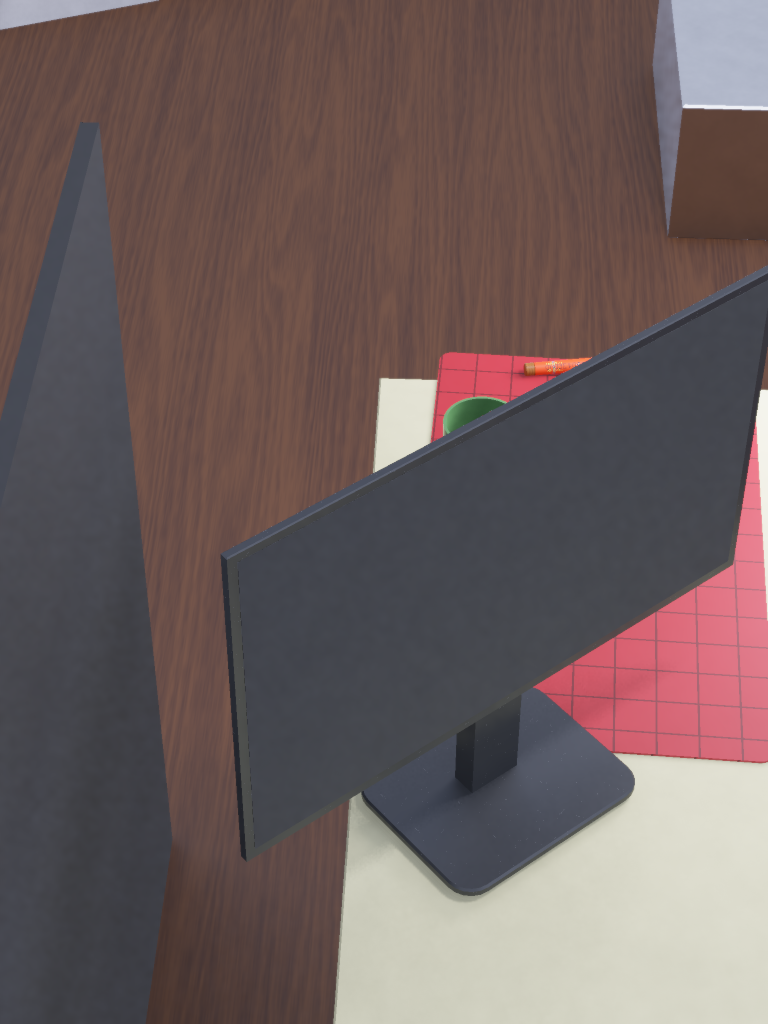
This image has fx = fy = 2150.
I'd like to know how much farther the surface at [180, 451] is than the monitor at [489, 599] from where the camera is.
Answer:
6.2 feet
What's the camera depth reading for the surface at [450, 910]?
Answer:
6.3 feet
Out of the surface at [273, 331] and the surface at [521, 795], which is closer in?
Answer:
The surface at [521, 795]
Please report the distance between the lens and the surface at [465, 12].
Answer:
15.7 feet
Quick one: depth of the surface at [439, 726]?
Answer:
6.2 feet
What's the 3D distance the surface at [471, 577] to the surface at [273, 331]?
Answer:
7.2 feet
